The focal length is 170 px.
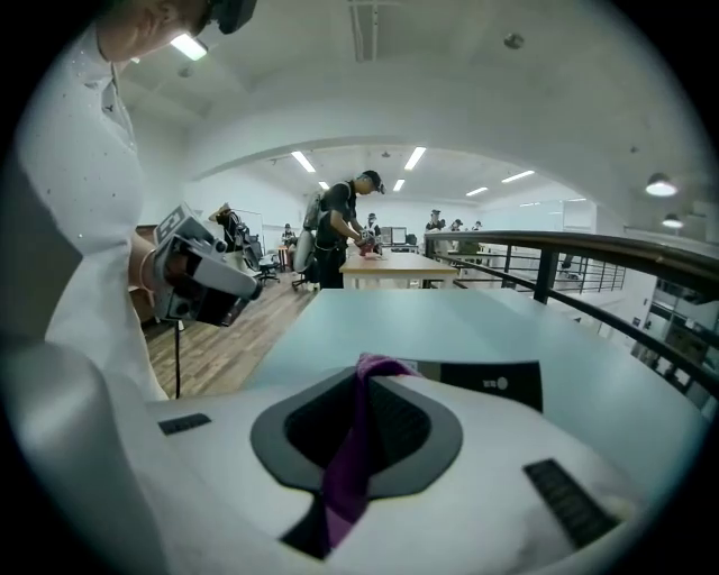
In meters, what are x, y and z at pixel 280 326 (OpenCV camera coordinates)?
(-0.975, 0.512, 1.887)

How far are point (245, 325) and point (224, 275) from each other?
220.3cm

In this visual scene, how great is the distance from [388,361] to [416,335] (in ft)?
0.85

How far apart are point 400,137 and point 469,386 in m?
2.32

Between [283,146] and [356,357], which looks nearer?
[356,357]

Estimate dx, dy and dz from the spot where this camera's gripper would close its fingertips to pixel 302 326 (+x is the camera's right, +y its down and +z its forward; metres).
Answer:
(-0.127, 0.044, 0.262)

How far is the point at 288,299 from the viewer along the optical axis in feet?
9.05

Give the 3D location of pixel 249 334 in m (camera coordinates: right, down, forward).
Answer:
(-1.258, 0.570, 1.667)

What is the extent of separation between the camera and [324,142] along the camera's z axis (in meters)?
1.64

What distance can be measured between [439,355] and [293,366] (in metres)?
0.25

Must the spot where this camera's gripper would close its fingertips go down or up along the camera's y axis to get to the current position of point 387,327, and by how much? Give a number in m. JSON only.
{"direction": "down", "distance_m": 0.044}

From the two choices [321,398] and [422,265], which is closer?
[321,398]

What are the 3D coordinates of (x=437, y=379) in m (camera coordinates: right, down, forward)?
(0.057, 0.071, 0.111)

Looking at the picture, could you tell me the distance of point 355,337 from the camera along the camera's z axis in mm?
332

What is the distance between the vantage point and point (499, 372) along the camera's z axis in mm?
96

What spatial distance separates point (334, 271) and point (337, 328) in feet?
3.55

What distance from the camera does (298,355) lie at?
273 millimetres

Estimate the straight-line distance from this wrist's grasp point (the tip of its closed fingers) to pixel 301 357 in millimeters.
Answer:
202

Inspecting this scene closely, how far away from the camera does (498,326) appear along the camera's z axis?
340 millimetres

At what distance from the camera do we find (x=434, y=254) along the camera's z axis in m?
1.77

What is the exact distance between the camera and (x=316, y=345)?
0.997ft

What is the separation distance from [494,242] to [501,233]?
3.49 inches

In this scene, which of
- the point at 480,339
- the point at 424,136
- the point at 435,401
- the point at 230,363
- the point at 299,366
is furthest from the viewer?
the point at 424,136

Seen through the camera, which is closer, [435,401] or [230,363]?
[435,401]

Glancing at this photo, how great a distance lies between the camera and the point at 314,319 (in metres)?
0.40

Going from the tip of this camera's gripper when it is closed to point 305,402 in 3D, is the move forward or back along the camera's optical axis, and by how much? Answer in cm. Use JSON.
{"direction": "back", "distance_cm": 4.0}

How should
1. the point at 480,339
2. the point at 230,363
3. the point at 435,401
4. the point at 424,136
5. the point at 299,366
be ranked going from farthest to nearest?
the point at 424,136, the point at 230,363, the point at 480,339, the point at 299,366, the point at 435,401
